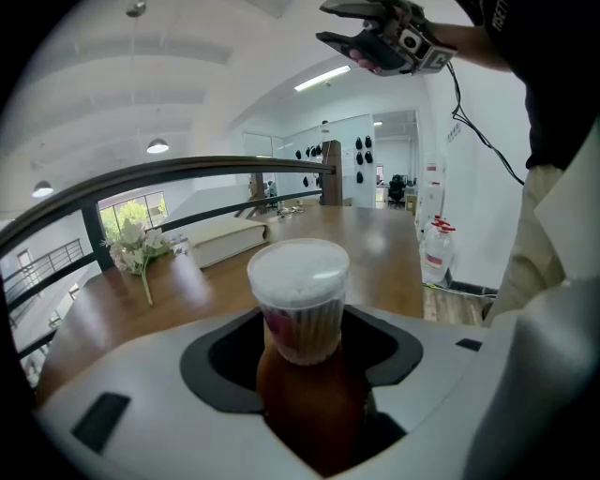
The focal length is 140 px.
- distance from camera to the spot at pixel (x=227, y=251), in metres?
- Around 0.24 metres.
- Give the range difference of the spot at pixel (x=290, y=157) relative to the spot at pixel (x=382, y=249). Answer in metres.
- Around 3.57 metres.
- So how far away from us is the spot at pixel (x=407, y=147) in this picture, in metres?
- Around 4.66 metres.
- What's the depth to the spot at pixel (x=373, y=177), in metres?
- Around 2.76 metres.
